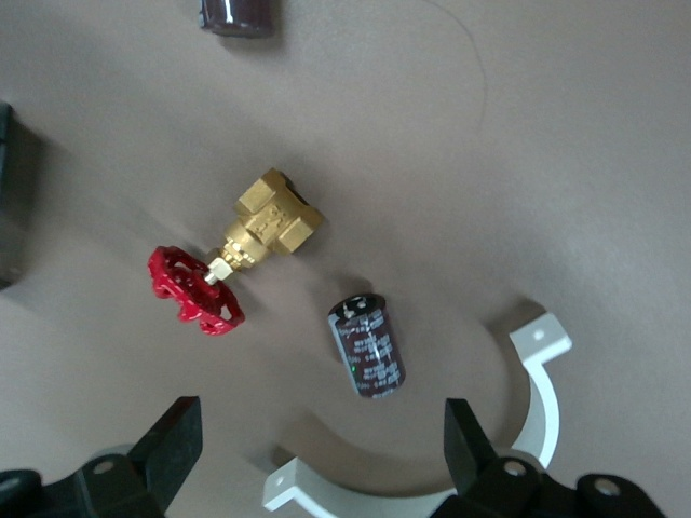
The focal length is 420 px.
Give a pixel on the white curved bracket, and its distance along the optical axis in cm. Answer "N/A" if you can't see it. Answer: (x=536, y=416), 23.3 cm
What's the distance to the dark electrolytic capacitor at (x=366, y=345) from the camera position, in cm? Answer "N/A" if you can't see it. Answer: 20.3 cm
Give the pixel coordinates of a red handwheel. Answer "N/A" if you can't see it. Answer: (x=192, y=287)
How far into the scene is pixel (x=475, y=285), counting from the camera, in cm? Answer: 21.9 cm
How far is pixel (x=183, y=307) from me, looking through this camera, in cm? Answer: 17.5 cm
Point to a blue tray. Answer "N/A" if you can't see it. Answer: N/A
